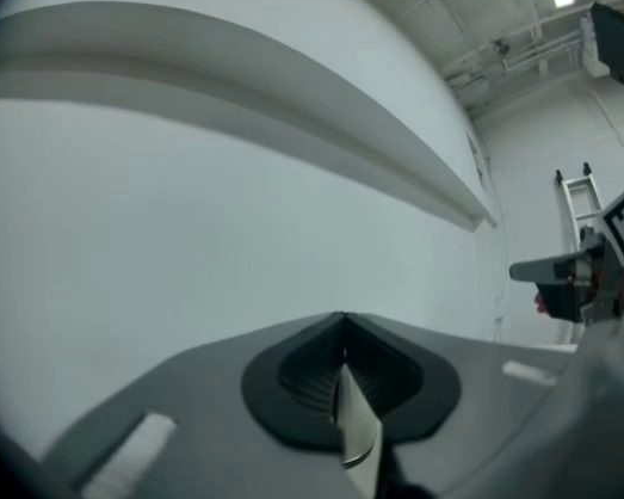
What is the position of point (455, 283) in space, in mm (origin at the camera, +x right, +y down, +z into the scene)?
(702, 192, 726)

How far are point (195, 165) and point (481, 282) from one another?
5.158 ft

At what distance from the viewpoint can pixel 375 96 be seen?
27.5 cm

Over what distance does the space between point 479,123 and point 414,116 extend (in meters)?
1.960

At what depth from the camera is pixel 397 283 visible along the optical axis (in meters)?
0.496

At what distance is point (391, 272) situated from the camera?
48.3cm

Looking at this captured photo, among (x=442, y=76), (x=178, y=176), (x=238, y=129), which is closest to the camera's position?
(x=178, y=176)

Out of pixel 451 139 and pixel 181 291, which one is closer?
pixel 181 291

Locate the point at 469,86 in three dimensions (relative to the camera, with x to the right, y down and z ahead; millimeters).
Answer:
(1405, -1491, 847)

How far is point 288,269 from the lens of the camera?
34.4 centimetres

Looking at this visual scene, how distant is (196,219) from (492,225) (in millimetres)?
1863

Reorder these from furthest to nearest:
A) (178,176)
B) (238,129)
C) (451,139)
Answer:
(451,139)
(238,129)
(178,176)

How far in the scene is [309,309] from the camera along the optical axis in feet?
1.192

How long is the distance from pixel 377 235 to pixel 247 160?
36.0 centimetres

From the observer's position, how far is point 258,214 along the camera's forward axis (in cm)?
31.9

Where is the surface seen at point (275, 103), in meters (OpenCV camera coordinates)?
(-0.091, -0.309, 0.315)

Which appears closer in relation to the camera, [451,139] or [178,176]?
[178,176]

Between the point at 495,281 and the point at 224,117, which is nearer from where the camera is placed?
the point at 224,117

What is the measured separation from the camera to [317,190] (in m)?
0.376

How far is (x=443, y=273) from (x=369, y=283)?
0.469 metres

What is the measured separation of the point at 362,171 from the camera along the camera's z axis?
0.441 m

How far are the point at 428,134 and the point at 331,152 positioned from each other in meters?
0.317

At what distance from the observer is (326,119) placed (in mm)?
361
